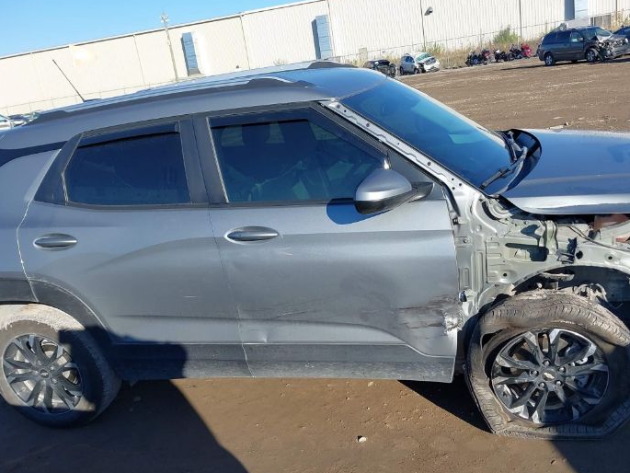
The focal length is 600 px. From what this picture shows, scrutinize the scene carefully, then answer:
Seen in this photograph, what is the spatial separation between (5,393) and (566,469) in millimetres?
3507

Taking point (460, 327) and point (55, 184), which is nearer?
point (460, 327)

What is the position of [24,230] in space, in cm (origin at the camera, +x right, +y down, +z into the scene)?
(-173, -3, 365)

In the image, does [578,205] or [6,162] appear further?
[6,162]

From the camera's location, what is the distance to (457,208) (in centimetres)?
298

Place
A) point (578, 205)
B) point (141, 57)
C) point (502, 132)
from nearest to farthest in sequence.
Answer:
point (578, 205) → point (502, 132) → point (141, 57)

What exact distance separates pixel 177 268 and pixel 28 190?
111 cm

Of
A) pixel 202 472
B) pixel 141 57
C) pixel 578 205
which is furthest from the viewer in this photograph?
pixel 141 57

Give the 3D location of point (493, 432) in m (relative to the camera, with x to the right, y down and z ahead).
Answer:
(0.99, 1.09, 3.24)

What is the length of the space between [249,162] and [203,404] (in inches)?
69.3

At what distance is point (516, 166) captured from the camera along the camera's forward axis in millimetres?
3388

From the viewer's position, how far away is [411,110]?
147 inches

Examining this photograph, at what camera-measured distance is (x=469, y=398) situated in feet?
12.0

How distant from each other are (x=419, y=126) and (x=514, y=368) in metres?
1.49

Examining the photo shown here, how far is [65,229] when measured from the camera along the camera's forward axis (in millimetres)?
3566

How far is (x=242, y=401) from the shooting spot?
403 centimetres

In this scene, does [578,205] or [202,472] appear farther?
[202,472]

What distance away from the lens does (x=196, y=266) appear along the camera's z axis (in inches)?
131

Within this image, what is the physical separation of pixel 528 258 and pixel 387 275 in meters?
0.73

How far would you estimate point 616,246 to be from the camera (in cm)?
292

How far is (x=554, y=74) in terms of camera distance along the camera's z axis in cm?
2358

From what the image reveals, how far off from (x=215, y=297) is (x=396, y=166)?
1.24 m

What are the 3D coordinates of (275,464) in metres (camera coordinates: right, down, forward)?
(-0.22, 1.29, 3.35)
